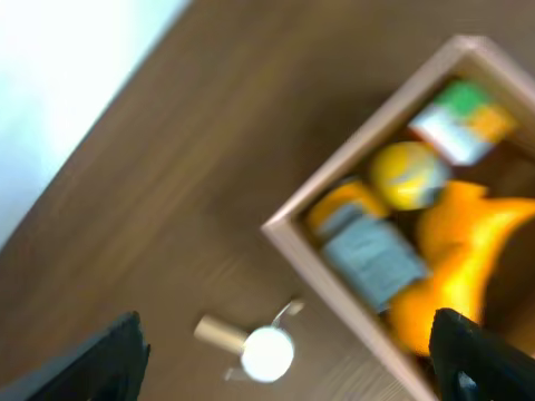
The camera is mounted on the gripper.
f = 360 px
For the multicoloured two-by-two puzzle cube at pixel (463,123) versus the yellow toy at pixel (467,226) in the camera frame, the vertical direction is up.
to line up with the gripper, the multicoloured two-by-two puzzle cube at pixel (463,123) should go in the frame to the left.
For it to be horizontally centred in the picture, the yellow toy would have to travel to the left.
